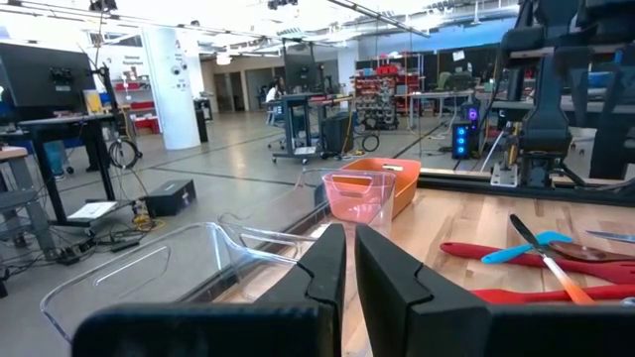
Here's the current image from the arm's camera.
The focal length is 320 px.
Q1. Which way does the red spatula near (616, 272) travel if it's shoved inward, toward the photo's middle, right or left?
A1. Left

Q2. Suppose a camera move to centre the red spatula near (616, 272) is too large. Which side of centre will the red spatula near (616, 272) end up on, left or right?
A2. Left

